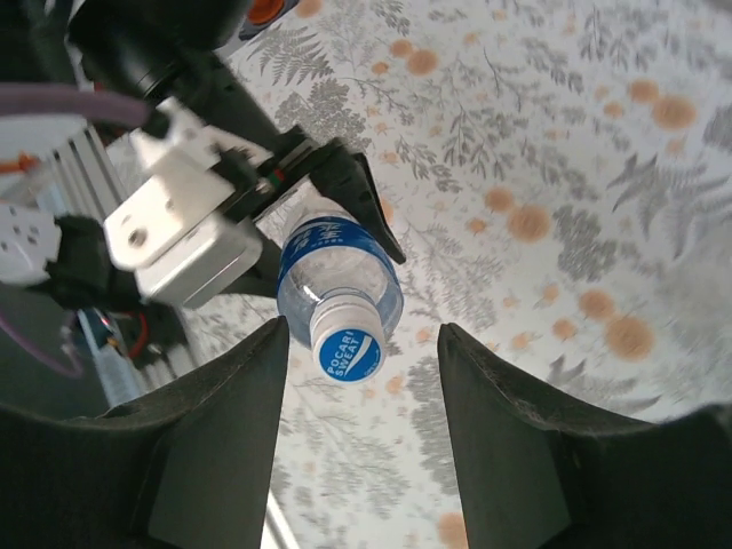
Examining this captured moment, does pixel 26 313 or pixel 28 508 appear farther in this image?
pixel 26 313

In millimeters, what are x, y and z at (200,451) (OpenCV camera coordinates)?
(-27, 28, 71)

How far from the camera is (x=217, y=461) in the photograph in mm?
79

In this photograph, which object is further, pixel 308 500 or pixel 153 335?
pixel 153 335

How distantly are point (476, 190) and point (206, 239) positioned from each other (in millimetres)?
401

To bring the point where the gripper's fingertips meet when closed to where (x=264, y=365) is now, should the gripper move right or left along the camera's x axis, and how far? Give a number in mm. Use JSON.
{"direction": "left", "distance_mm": 24}

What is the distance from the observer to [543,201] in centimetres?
48.0

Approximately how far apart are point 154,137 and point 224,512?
0.10 metres

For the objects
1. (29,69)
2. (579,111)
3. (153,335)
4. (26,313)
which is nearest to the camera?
(29,69)

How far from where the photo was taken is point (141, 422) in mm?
65

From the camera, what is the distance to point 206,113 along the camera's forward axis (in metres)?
0.22

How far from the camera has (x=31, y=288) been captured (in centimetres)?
43.8

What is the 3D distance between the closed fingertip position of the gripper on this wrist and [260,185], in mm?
62

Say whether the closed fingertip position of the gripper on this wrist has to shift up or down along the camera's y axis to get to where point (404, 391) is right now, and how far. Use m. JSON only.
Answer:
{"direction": "down", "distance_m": 0.101}

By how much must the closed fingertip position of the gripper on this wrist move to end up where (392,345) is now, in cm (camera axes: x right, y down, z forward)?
(2.7, 5.7, 32.2)

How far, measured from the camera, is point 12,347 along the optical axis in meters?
0.59

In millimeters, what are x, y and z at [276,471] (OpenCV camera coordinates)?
(-95, 205, 460)

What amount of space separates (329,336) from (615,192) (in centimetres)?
41.1

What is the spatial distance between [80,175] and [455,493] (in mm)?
674

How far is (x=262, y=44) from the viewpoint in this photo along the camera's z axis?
664mm

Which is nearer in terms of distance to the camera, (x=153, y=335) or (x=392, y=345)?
(x=392, y=345)

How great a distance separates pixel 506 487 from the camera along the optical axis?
0.250 feet

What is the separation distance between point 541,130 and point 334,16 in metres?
0.35

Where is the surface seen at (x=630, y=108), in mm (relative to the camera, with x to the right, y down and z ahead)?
(288, -181, 489)

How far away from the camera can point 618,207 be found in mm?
459

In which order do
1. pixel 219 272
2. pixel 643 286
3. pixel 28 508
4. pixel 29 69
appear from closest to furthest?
1. pixel 28 508
2. pixel 219 272
3. pixel 29 69
4. pixel 643 286

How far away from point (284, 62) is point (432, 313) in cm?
42.7
